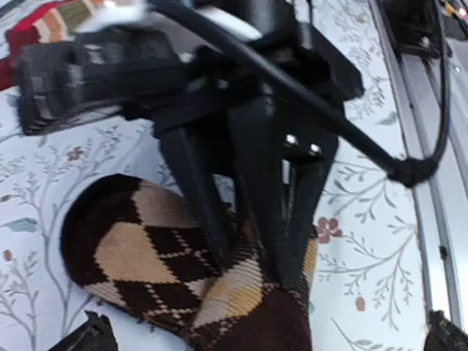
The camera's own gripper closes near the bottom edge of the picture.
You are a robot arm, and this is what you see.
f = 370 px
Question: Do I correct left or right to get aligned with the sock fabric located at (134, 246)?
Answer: left

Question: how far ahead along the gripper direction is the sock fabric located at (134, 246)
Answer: 7.4 cm

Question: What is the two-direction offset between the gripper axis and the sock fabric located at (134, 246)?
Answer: left 6.7 cm; down 2.7 cm

